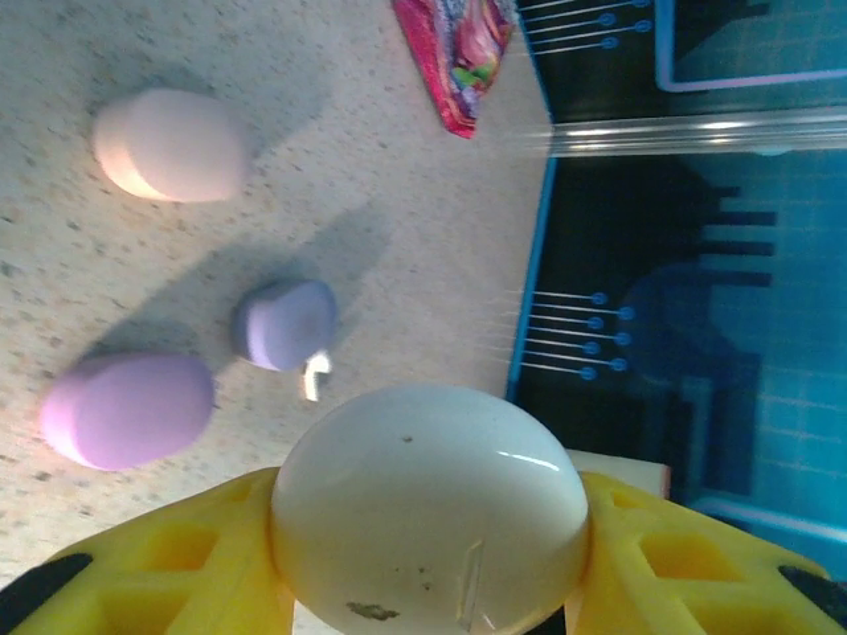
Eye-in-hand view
Tell me which of the pale pink case located at (172, 143) and the purple earbud is more distant from the lens.
Answer:
The purple earbud
longest dimension the pale pink case located at (172, 143)
Answer:
5.7 centimeters
Measure the width of the pale pink case located at (172, 143) from the image.
Answer:
4.1 centimeters
open gripper how much for the purple case located at (127, 408)?
Answer:
4.1 centimeters
which one closer to camera, the purple case located at (127, 408) or the white charging case located at (432, 490)?
Answer:
The white charging case
From this vantage point, how far off is the table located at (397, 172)?
Answer:
38.1 centimeters
